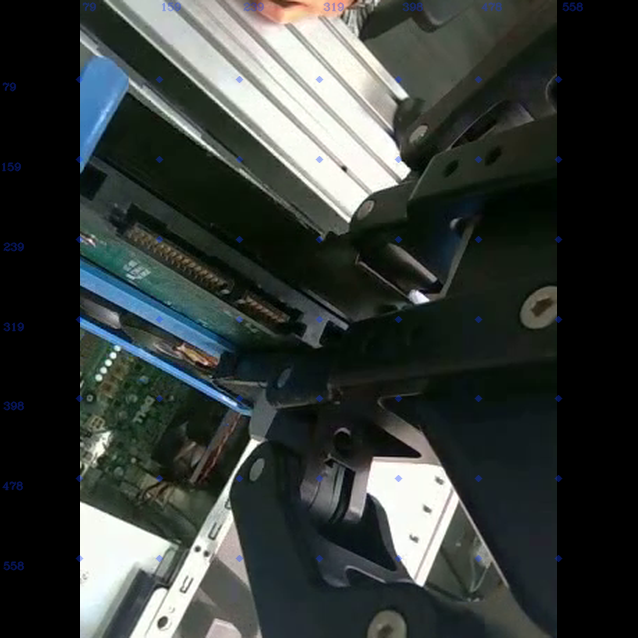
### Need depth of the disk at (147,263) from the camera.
12.2 centimeters

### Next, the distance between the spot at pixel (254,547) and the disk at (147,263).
6.4 centimeters

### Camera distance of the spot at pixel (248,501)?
10.5 centimeters

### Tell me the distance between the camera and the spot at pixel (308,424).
11.7 centimeters

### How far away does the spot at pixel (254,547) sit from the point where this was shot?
9.6 centimeters

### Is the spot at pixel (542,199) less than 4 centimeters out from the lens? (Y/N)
N

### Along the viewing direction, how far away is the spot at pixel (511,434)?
6.8 centimeters

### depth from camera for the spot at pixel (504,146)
8.5 centimeters

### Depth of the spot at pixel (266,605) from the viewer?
8.6 centimeters

